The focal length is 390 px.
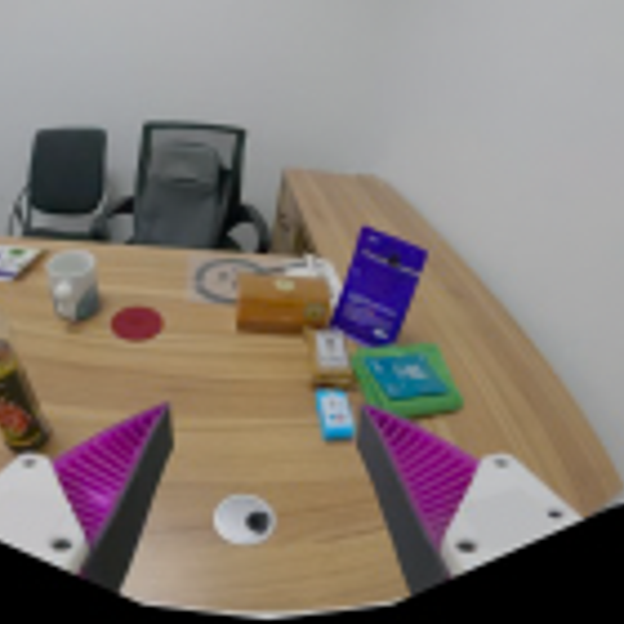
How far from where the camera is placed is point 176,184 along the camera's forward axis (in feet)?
4.262

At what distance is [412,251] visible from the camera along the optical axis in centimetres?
61.5

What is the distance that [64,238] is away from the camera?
4.654 ft

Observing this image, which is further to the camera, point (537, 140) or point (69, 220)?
point (69, 220)

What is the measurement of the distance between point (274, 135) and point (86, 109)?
95.2cm

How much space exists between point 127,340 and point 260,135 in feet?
4.868

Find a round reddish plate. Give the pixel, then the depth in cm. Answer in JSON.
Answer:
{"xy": [149, 327], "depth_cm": 61.2}

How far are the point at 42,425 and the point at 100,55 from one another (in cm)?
174.4

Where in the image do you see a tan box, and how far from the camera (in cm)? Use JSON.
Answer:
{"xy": [283, 296], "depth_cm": 63.3}

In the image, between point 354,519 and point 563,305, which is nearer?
point 354,519

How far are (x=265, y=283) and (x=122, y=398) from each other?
0.301 m

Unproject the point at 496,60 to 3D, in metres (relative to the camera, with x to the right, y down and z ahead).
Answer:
(0.573, -0.706, 0.865)

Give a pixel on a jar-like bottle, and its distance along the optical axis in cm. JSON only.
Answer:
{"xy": [2, 394], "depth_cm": 30.3}

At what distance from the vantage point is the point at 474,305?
895mm

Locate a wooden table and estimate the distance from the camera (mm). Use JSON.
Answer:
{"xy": [193, 394], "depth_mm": 528}

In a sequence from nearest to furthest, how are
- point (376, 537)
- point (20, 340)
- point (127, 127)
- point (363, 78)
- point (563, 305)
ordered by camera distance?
point (376, 537) < point (20, 340) < point (563, 305) < point (127, 127) < point (363, 78)

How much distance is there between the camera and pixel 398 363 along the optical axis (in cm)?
62.3

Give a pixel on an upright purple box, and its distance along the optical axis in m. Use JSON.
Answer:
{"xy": [381, 291], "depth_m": 0.660}

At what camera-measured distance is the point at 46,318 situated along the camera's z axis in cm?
56.2

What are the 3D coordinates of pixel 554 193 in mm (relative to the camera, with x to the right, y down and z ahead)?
(590, -256, 762)

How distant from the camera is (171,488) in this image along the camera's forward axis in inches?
15.83

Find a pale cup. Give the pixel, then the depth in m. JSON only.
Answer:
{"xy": [73, 291], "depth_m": 0.528}

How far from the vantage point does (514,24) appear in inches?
29.34
